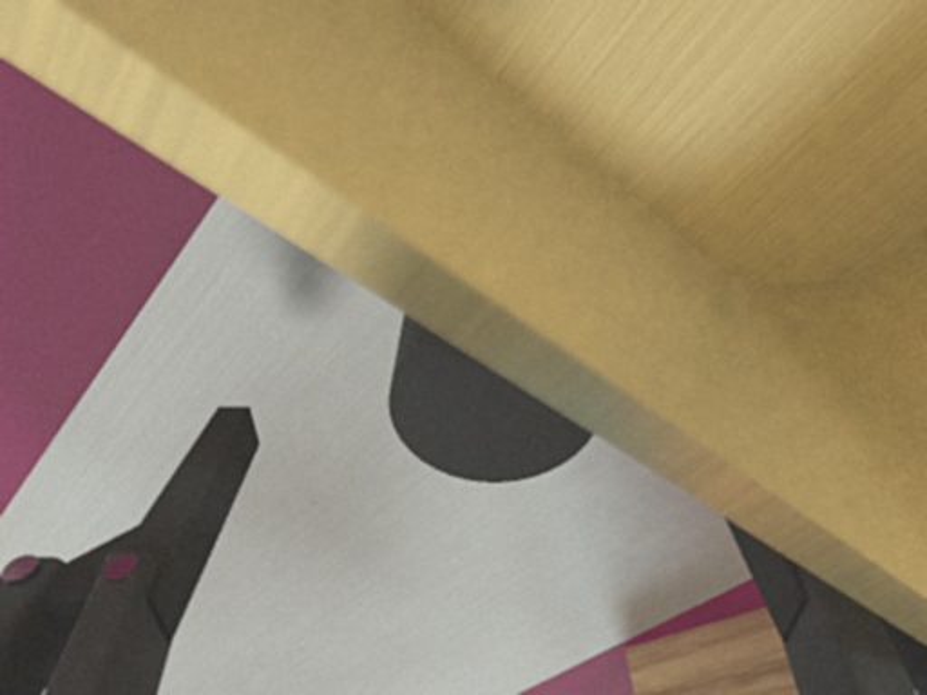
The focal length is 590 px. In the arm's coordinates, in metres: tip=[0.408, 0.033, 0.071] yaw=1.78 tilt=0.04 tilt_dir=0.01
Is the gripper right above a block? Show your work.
Block: pixel (716, 659)
Spot straight below the gripper: (473, 422)
Gap right in the image ≈ 0.087 m
Gap up in the image ≈ -0.129 m
Image right, in the arm's axes = (cos(yaw), sin(yaw)) = (cos(1.78), sin(1.78)) = (-0.208, 0.978)
Image up, in the arm's axes = (-sin(yaw), cos(yaw)) = (-0.978, -0.208)
Move = gap right · image right + gap up · image up = 0.087 · (-0.208, 0.978) + (-0.129) · (-0.978, -0.208) = (0.108, 0.112) m
New position = tip + move = (0.408, 0.033) + (0.108, 0.112) = (0.516, 0.145) m
Distance to move = √(0.108² + 0.112²) = 0.156 m
Lined up (within 0.02 m)? 0.156 ≥ 0.02, so no
